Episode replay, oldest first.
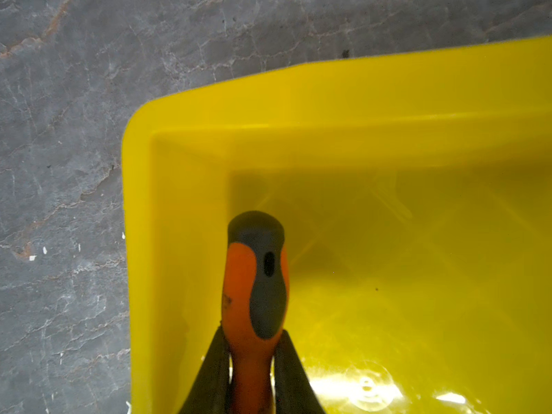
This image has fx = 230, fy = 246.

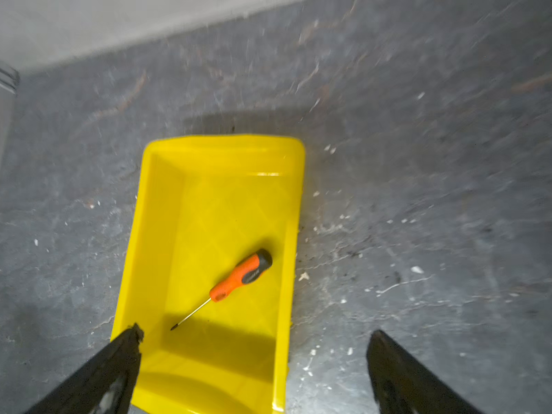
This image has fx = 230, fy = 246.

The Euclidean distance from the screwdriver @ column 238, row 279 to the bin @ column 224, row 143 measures 0.141 m.
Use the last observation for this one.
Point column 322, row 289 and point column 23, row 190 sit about 0.542 m from each other.
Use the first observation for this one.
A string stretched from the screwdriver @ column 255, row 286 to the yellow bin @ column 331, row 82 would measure 0.064 m.
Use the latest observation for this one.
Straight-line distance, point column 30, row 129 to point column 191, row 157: 0.416 m.
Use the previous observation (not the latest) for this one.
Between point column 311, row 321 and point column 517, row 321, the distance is 0.096 m.
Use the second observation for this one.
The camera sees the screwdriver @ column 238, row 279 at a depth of 0.261 m.
